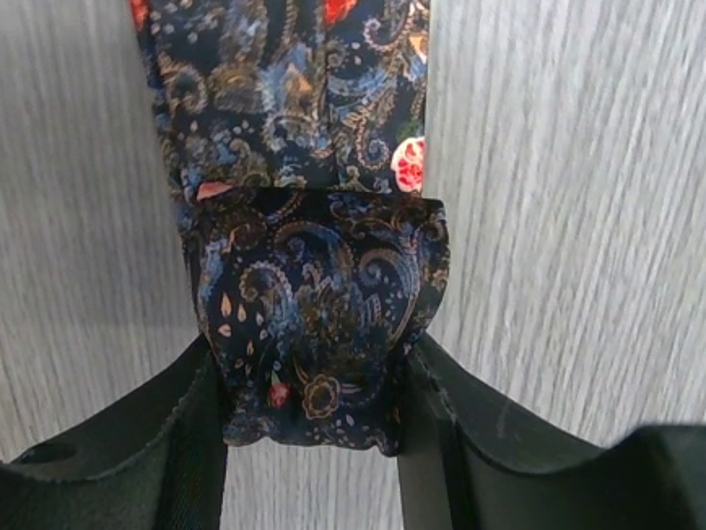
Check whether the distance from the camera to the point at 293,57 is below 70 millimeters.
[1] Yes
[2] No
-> 2
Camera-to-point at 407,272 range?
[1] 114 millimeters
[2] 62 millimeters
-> 1
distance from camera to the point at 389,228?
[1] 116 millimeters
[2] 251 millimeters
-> 1
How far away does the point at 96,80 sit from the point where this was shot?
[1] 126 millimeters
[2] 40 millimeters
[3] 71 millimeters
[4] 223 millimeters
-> 1
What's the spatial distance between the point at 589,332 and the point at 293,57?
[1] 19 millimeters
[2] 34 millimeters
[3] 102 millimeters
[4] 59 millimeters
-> 3
